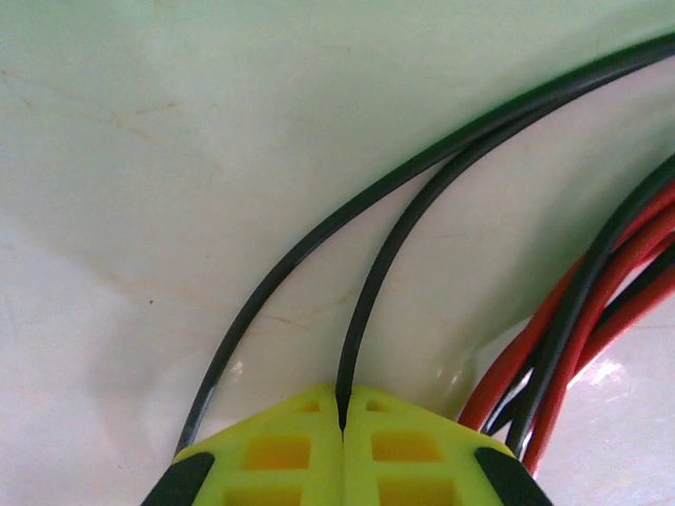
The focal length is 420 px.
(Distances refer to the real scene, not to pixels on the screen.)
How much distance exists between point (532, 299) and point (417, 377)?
2.9 cm

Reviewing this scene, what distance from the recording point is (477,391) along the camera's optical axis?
8.6 centimetres

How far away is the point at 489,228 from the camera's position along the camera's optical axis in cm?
7.9

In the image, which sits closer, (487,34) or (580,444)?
(487,34)

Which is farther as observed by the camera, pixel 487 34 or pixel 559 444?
pixel 559 444

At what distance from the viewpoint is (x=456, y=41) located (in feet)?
0.23

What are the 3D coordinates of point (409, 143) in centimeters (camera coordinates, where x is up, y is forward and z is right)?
(2.0, 7.5, 1.3)

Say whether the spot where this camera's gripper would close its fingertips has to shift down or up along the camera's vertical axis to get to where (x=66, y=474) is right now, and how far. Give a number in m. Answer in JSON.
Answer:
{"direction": "down", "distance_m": 0.021}

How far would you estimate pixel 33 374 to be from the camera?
0.09 meters

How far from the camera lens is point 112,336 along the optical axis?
0.09 meters

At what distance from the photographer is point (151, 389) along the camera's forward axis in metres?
0.09

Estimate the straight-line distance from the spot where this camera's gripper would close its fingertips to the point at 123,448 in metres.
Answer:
0.06

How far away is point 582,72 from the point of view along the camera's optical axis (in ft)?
0.23

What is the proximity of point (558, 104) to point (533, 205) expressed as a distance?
0.059ft

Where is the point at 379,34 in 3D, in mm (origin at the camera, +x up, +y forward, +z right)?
(37, 70, 7)

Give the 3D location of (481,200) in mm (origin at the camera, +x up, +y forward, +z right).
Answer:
(10, 78, 27)

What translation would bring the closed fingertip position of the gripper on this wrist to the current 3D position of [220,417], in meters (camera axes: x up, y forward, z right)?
(-0.003, 0.002, -0.029)

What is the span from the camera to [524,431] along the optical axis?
0.08 meters

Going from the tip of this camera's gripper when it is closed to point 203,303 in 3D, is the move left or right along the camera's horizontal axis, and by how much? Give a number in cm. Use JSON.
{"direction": "left", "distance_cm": 3.0}

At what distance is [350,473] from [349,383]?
0.099 feet

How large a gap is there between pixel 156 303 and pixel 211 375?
0.02 m

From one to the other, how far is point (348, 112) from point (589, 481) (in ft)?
0.33

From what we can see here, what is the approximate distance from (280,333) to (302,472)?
33mm

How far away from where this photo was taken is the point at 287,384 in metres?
0.09

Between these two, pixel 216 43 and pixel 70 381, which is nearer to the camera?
pixel 216 43
